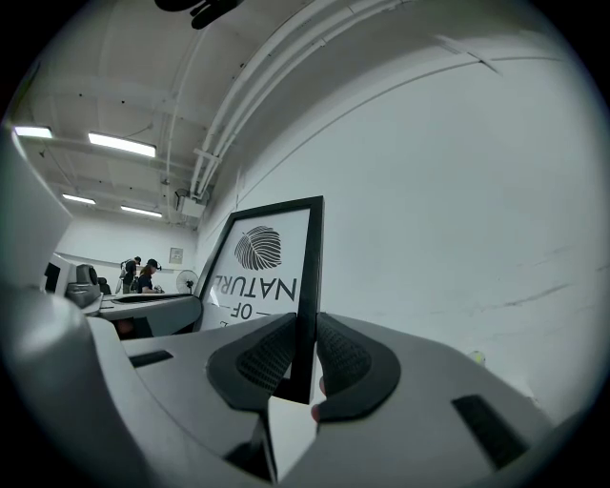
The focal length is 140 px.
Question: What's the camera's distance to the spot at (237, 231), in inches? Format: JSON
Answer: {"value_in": 6.9}

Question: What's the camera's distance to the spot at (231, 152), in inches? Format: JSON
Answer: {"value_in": 91.9}

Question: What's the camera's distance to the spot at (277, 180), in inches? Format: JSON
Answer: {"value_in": 44.5}

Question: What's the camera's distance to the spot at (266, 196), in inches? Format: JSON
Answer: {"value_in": 48.1}

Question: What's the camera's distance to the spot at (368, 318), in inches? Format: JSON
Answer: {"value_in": 20.3}

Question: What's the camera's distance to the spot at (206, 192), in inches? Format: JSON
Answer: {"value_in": 113.5}

